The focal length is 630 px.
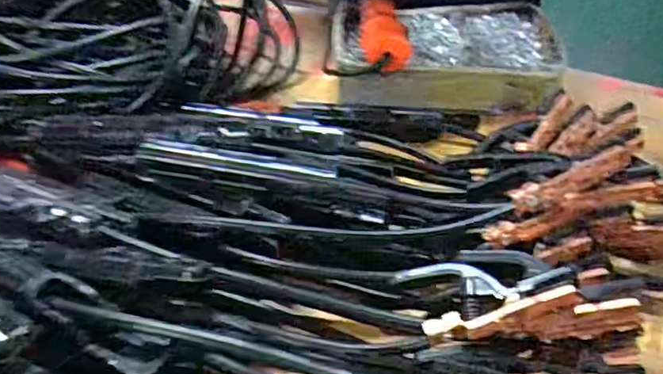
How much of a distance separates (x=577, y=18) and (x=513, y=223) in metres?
2.17

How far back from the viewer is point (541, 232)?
0.45m

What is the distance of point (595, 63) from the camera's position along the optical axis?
7.816 feet

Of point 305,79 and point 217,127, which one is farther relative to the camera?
point 305,79

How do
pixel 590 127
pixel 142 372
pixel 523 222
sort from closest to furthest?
pixel 142 372 → pixel 523 222 → pixel 590 127

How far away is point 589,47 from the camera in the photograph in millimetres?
2367

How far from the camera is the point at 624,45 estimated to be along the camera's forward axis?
2307 mm

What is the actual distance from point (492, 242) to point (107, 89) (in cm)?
40.5

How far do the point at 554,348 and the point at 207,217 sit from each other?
261 mm

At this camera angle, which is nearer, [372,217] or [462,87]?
[372,217]

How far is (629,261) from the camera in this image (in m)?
0.50

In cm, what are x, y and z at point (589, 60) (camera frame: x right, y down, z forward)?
(100.1, -49.1, 237.1)

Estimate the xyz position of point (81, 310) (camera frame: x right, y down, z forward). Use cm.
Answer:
(-14.4, 7.1, 38.1)

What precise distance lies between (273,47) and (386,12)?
14.2cm

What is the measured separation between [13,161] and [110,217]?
0.843 ft

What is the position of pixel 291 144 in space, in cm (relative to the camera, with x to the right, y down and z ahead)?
(-3.4, -3.7, 55.4)

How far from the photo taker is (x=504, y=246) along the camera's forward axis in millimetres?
453

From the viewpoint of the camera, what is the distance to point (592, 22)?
2.33m

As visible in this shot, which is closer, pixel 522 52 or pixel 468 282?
pixel 468 282

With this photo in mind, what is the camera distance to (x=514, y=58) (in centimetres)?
69.1

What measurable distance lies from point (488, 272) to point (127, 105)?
1.285 ft

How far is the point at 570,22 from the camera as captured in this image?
7.720 ft

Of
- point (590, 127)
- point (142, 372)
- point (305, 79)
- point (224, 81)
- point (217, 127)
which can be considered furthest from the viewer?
point (305, 79)
